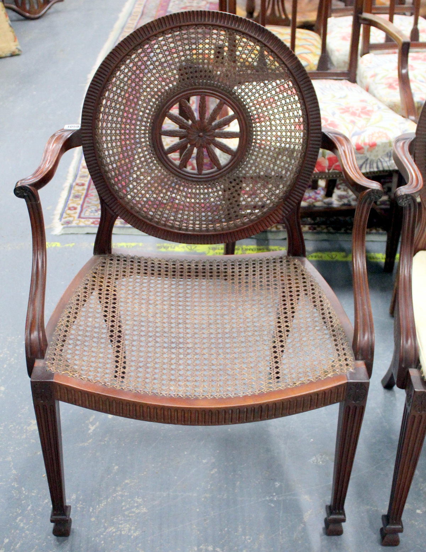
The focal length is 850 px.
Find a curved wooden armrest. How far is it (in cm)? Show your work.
Position in the image: (405, 259)
Opposite edges: (403, 387), (410, 133)
Size in pixels = sqrt((410 - 403)^2 + (387 - 133)^2) = 254 px
True size: about 45.4 cm
Distance from the camera = focal length * true size / size in pixels = 850 * 45.4 / 254 = 151.9 cm
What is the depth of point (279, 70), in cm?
157.2
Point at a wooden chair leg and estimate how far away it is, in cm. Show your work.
Position in the image: (346, 446)
Opposite edges: (331, 534), (361, 364)
Size in pixels = sqrt((361 - 331)^2 + (534 - 364)^2) = 173 px
True size: about 31.0 cm
Distance from the camera = focal length * true size / size in pixels = 850 * 31.0 / 173 = 152.3 cm
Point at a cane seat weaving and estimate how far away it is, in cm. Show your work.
Position in the image: (199, 326)
Opposite edges: (57, 326), (342, 330)
Size in pixels = sqrt((342 - 57)^2 + (330 - 326)^2) = 285 px
True size: about 52.3 cm
Distance from the camera = focal length * true size / size in pixels = 850 * 52.3 / 285 = 156.0 cm
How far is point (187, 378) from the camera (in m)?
1.468
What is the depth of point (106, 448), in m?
1.778
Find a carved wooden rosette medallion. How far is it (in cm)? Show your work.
Position in the image: (200, 134)
Opposite edges: (153, 137), (247, 131)
Size in pixels = sqrt((247 - 153)^2 + (137 - 131)^2) = 94 px
True size: about 18.3 cm
Distance from the camera = focal length * true size / size in pixels = 850 * 18.3 / 94 = 165.5 cm
